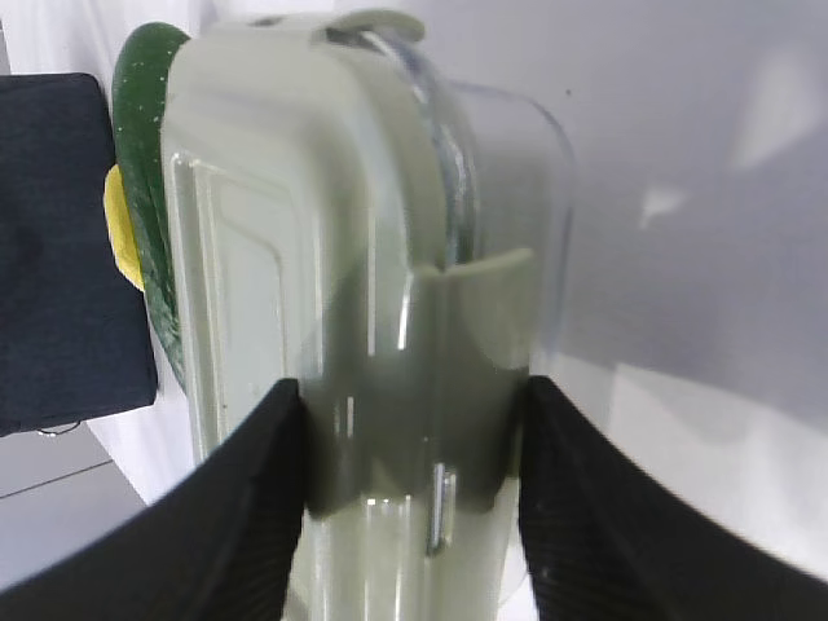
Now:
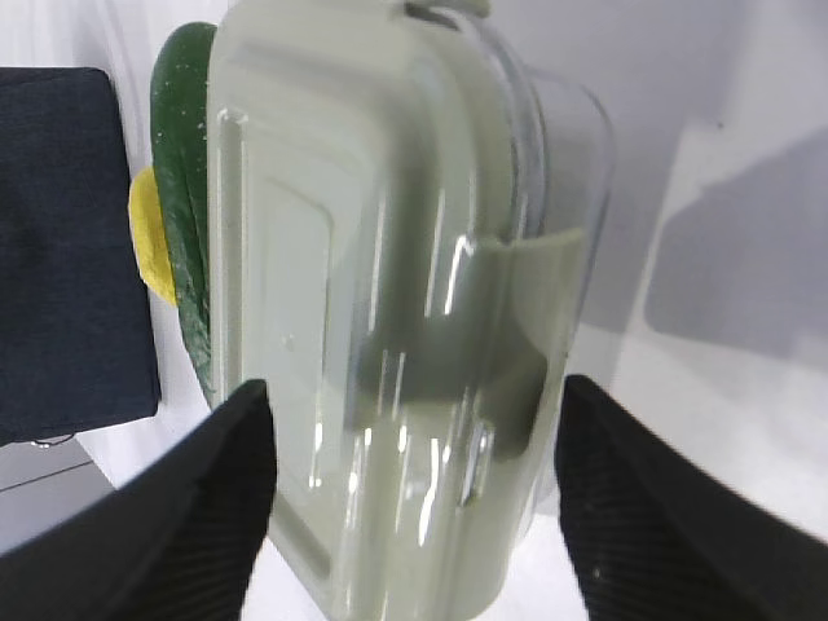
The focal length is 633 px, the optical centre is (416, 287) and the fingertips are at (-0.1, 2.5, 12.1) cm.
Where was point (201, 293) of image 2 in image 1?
[164, 277]
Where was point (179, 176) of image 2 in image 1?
[138, 168]
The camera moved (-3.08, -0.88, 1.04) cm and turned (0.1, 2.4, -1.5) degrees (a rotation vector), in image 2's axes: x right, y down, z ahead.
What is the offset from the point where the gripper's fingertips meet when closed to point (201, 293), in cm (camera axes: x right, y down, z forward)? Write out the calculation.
Match in image 1: (164, 277)
Lens distortion: small
Corrected for the turn = (164, 277) rotated by (-0.1, -2.4, 1.5) degrees = (133, 271)
Disparity in x = 133 - 201 = -68 px
Pixels from centre = 133 - 416 = -283 px
Depth = (focal length * move right - pixels from centre * move ahead) / disparity = (633 * (-3.08) - (-283) * 1.04) / (-68) = (-1949.64 - (-294.32)) / (-68) = -1655.32 / (-68) = 24.3 cm
Right of the camera = (x - centre x) * depth / focal length = (201 - 416) * 24.3 / 633 = -8.3 cm
Down from the camera = (y - centre y) * depth / focal length = (293 - 287) * 24.3 / 633 = 0.2 cm
Offset = (right, down, depth) - fingertips = (-8.3, 0.2, 24.3) - (-0.1, 2.5, 12.1) = (-8.2, -2.3, 12.2) cm
Between the fingers? no
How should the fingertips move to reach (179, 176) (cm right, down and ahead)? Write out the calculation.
Match in image 1: (138, 168)
Lens distortion: small
Corrected for the turn = (138, 168) rotated by (-0.1, -2.4, 1.5) degrees = (109, 159)
Disparity in x = 109 - 179 = -70 px
Pixels from centre = 109 - 416 = -307 px
Depth = (focal length * move right - pixels from centre * move ahead) / disparity = (633 * (-3.08) - (-307) * 1.04) / (-70) = (-1949.64 - (-319.28)) / (-70) = -1630.36 / (-70) = 23.3 cm
Right of the camera = (x - centre x) * depth / focal length = (179 - 416) * 23.3 / 633 = -8.7 cm
Down from the camera = (y - centre y) * depth / focal length = (176 - 287) * 23.3 / 633 = -4.1 cm
Offset = (right, down, depth) - fingertips = (-8.7, -4.1, 23.3) - (-0.1, 2.5, 12.1) = (-8.6, -6.6, 11.2) cm
Between the fingers? no
